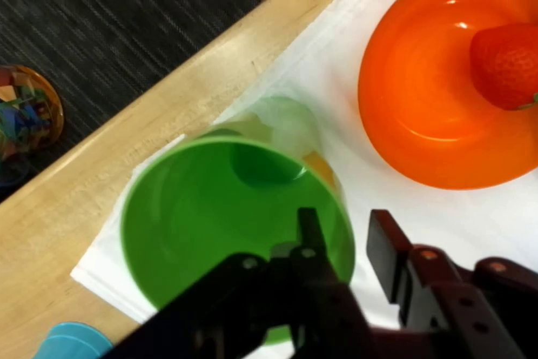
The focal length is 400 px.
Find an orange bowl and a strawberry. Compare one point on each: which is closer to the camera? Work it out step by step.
Orange bowl: pixel (414, 125), depth ≈ 25.0 cm
Strawberry: pixel (515, 68), depth ≈ 20.4 cm
Comparison: 20.4 < 25.0
Answer: strawberry
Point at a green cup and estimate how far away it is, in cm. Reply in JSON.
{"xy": [187, 216], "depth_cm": 20.3}
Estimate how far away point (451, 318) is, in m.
0.09
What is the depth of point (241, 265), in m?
0.12
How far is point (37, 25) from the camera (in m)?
1.16
